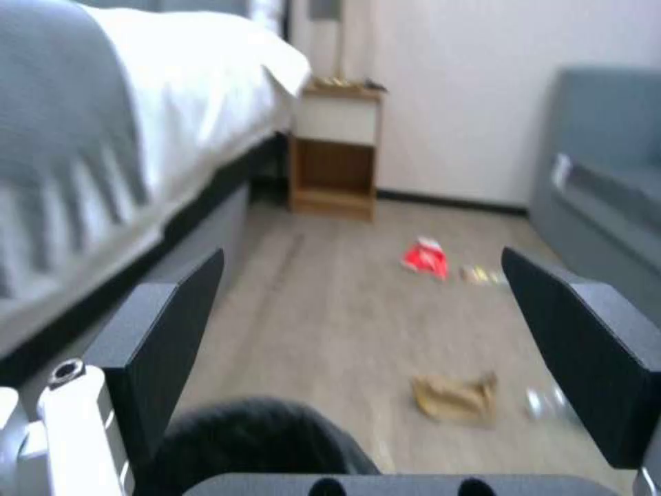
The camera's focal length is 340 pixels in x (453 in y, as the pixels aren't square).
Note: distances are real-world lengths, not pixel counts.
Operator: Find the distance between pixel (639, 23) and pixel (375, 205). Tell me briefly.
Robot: I'd say 1.31 m.
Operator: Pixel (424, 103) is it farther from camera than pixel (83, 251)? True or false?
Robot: True.
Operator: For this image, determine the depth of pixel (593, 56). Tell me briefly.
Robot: Roughly 1.55 m.
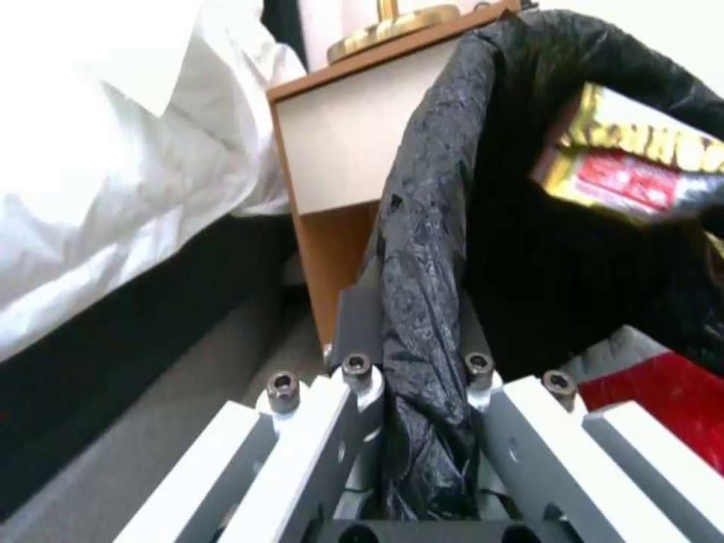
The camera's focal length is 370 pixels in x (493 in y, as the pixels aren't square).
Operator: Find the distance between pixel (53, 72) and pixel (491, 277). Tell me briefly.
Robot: I'd say 0.43 m.
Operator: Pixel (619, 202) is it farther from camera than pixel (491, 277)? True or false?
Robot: False.
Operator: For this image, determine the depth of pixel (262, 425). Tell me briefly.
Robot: Roughly 0.08 m.
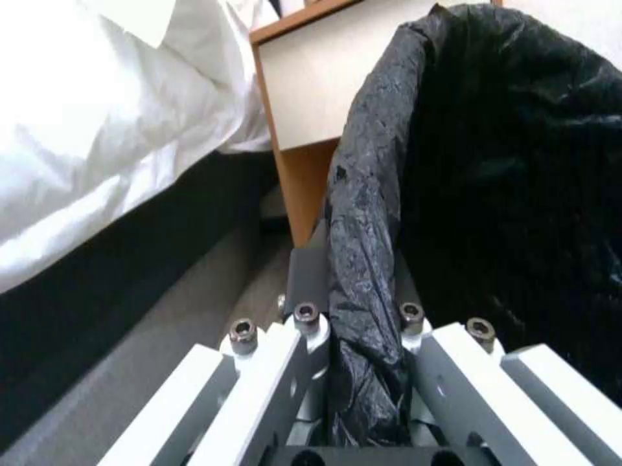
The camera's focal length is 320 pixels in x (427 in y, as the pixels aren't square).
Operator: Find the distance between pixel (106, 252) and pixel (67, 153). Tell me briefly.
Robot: I'd say 0.11 m.
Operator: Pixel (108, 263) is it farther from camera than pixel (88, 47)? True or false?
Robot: True.
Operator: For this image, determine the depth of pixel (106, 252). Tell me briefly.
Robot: Roughly 0.39 m.
